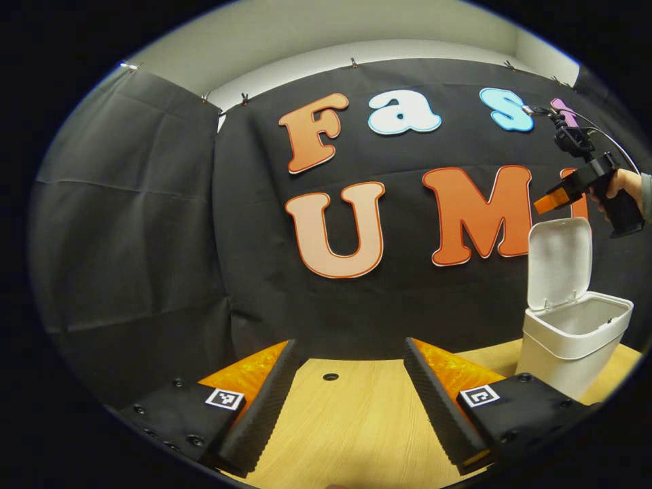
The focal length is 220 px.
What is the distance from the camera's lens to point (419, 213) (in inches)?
21.41

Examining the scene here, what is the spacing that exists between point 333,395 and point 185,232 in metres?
0.667

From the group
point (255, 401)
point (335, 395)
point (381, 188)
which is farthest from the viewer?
point (381, 188)

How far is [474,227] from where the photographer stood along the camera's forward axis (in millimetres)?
486

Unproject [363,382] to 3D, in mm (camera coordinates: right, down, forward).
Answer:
(94, 431, 482)

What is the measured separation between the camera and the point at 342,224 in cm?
62.9

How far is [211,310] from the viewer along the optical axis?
59.8cm

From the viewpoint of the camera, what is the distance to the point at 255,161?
0.708 meters

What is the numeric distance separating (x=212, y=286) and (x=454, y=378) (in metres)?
0.705

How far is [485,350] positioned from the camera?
477 mm

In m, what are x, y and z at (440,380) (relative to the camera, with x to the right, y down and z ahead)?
(0.054, 0.076, 0.075)

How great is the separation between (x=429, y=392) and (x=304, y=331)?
695 millimetres

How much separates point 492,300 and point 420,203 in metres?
0.390

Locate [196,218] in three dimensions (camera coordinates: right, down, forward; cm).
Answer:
(-41.9, -9.7, 60.9)

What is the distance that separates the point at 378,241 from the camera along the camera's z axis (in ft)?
1.927

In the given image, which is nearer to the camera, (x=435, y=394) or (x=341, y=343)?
(x=435, y=394)

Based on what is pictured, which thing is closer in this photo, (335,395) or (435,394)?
(435,394)

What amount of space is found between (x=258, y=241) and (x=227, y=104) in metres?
0.839

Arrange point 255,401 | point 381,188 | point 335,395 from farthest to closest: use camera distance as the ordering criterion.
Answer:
point 381,188, point 335,395, point 255,401

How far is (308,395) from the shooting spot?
43.3 cm

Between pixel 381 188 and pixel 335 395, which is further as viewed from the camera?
pixel 381 188

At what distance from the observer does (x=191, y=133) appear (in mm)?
591

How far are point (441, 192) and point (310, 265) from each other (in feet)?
1.499
